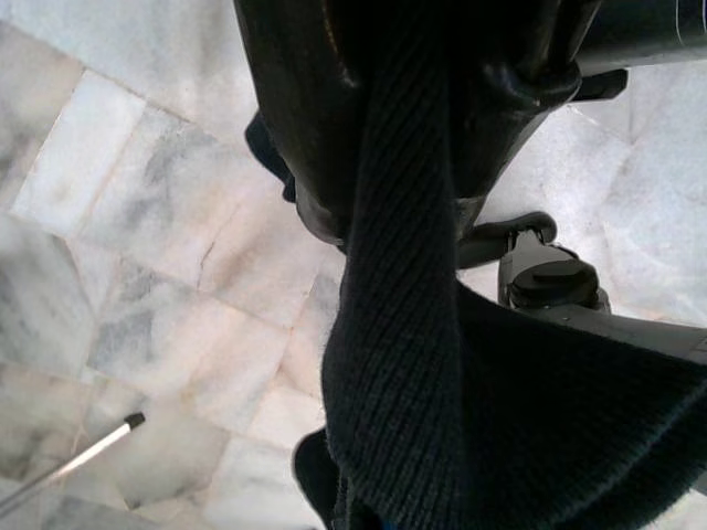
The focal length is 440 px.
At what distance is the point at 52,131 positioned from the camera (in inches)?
29.06

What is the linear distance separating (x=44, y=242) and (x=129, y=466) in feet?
1.624

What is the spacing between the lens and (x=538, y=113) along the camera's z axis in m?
0.062

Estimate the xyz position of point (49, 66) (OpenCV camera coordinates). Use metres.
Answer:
(-0.493, -0.333, 0.709)

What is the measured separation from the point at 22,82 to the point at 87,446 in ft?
2.152

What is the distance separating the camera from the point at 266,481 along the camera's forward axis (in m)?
0.921

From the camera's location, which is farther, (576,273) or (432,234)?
(576,273)

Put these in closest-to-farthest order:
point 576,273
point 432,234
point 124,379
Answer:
1. point 432,234
2. point 576,273
3. point 124,379

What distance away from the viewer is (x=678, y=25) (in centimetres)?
24.5

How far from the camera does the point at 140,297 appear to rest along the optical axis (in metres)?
0.813

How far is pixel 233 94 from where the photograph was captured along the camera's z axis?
2.296ft

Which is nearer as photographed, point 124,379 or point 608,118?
point 608,118

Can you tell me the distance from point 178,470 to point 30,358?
0.374 m

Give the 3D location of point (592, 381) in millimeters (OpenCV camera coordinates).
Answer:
(34, 16, 62)

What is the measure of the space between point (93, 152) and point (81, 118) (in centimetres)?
5.6

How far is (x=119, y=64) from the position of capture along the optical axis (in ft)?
2.296

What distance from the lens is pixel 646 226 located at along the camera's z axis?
0.707 metres

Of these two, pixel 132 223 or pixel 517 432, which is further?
pixel 132 223

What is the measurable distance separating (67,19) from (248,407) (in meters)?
0.728

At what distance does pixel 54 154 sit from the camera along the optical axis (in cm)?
74.9

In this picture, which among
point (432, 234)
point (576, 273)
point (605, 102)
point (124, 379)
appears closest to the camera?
point (432, 234)

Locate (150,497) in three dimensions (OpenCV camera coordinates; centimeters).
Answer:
(-44.1, 49.0, 95.4)

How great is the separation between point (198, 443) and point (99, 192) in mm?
523
